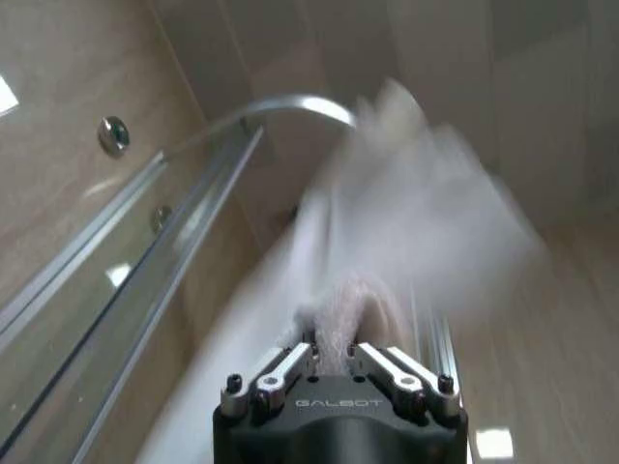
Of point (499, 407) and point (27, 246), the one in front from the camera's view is point (27, 246).
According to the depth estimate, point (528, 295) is 45.2 inches from the camera.
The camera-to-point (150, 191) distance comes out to 41.9 inches.
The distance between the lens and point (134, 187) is 40.3 inches.
